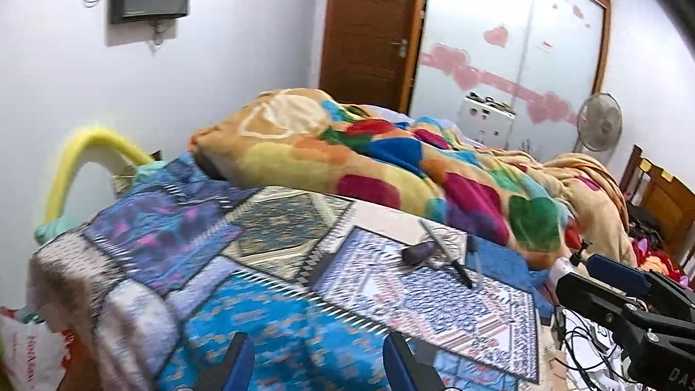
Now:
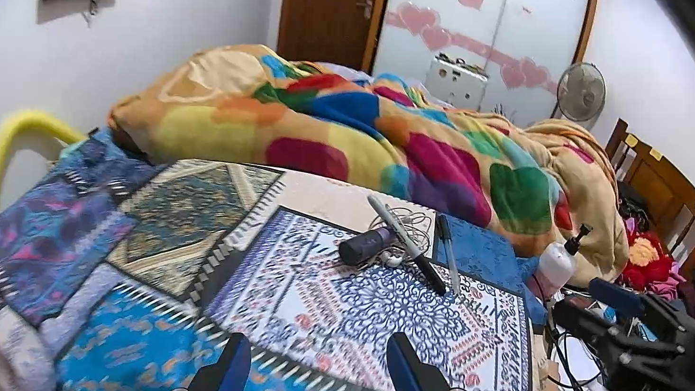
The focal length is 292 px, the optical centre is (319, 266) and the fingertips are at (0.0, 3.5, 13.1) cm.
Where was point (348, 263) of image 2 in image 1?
[407, 263]
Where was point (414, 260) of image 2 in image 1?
[451, 264]
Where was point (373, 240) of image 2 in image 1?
[423, 249]
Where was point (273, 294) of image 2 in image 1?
[358, 281]
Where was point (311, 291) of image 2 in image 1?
[383, 280]
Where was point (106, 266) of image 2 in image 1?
[223, 258]
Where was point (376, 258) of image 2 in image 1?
[425, 262]
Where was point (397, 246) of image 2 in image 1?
[439, 255]
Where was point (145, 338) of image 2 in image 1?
[266, 306]
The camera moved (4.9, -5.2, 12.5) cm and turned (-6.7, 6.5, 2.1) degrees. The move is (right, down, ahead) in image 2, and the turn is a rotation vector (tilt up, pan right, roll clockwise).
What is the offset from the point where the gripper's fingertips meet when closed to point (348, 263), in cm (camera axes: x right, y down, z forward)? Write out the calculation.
Same point in image 1: (407, 263)
Lens distortion: small
Corrected for the turn = (407, 263) rotated by (6.7, -6.5, -2.1) degrees = (372, 227)
Parallax in y = 227 - 263 = -36 px
Pixels from centre = 227 - 266 = -39 px
Depth = (focal length · move down - pixels from centre · move ahead) / parallax = (292 · (-5.2) - (-39) · 12.5) / (-36) = (-1518.4 - (-487.5)) / (-36) = -1030.9 / (-36) = 28.6 cm
Right of the camera = (x - centre x) · depth / focal length = (348 - 319) · 28.6 / 292 = 2.8 cm
Down from the camera = (y - centre y) · depth / focal length = (263 - 266) · 28.6 / 292 = -0.3 cm
From the fingertips = (right, down, depth) - fingertips = (2.8, -0.3, 28.6) - (0.0, 3.5, 13.1) = (2.8, -3.8, 15.5) cm
Is that point where the fingertips would close? no
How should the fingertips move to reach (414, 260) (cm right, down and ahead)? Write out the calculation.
Same point in image 1: (451, 264)
Lens distortion: small
Corrected for the turn = (451, 264) rotated by (6.7, -6.5, -2.1) degrees = (413, 226)
Parallax in y = 226 - 260 = -34 px
Pixels from centre = 226 - 266 = -40 px
Depth = (focal length · move down - pixels from centre · move ahead) / parallax = (292 · (-5.2) - (-40) · 12.5) / (-34) = (-1518.4 - (-500)) / (-34) = -1018.4 / (-34) = 30.0 cm
Right of the camera ≈ 10.2 cm
Down from the camera ≈ -0.6 cm
From the fingertips = (right, down, depth) - fingertips = (10.2, -0.6, 30.0) - (0.0, 3.5, 13.1) = (10.2, -4.1, 16.9) cm
Is that point where the fingertips would close? no
